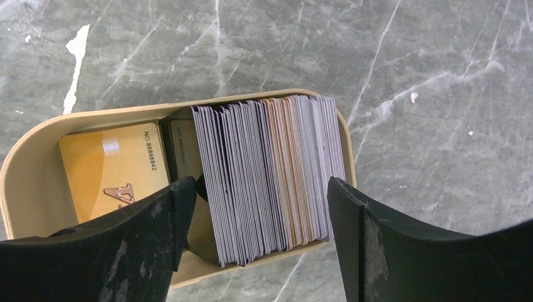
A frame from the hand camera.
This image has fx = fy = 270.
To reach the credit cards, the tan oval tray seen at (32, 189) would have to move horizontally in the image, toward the right.
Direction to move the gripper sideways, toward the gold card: left.
